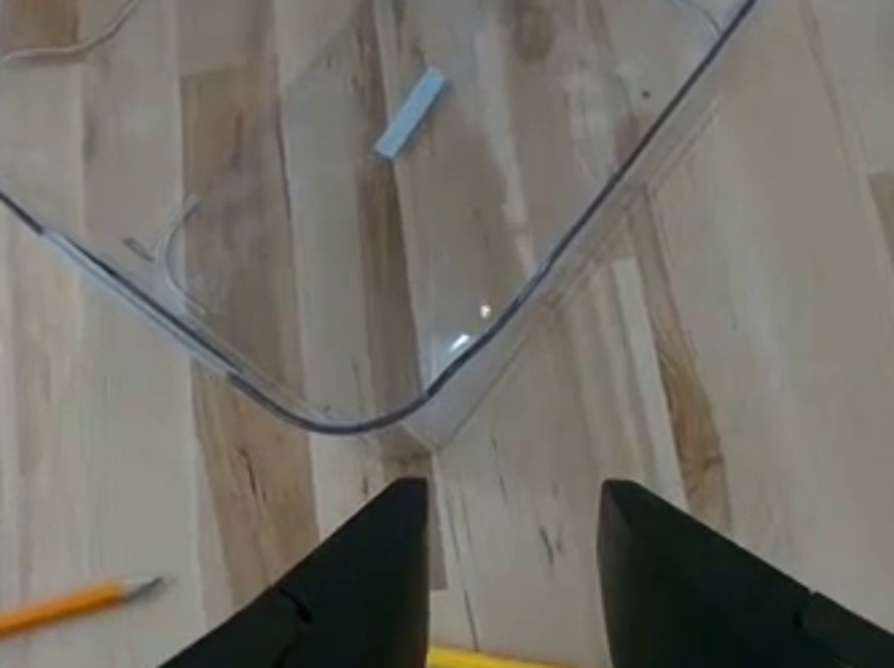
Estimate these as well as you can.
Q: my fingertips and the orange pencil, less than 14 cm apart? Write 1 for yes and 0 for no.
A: 0
